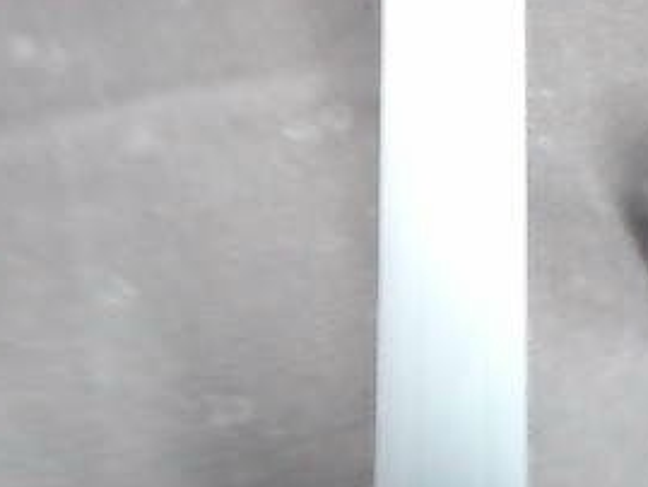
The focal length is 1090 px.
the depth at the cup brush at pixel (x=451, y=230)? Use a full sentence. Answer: Along the camera's viewing axis, the cup brush at pixel (x=451, y=230) is 11.9 centimeters out.
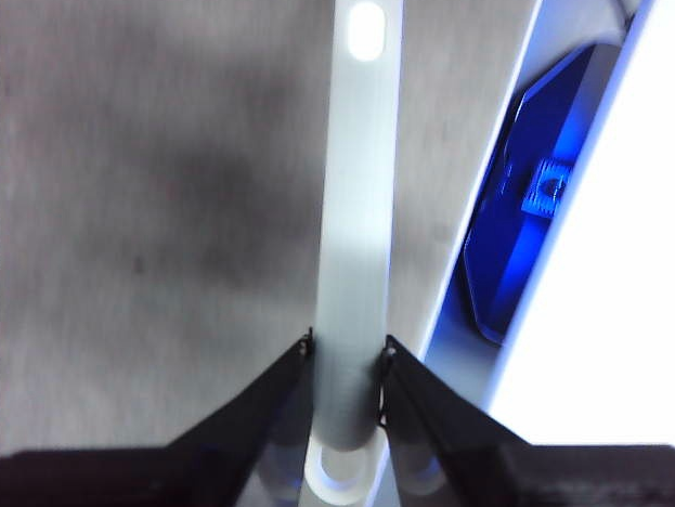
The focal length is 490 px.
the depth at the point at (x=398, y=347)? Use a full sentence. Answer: Along the camera's viewing axis, the point at (x=398, y=347) is 12.1 centimeters out.
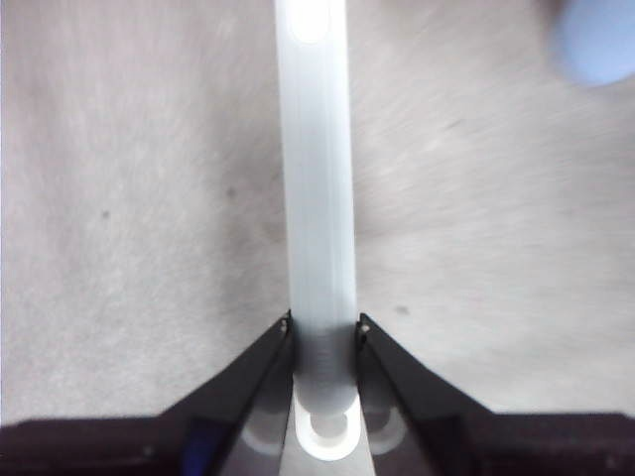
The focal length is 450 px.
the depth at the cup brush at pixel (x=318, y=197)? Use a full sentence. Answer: Along the camera's viewing axis, the cup brush at pixel (x=318, y=197) is 11.6 centimeters out.
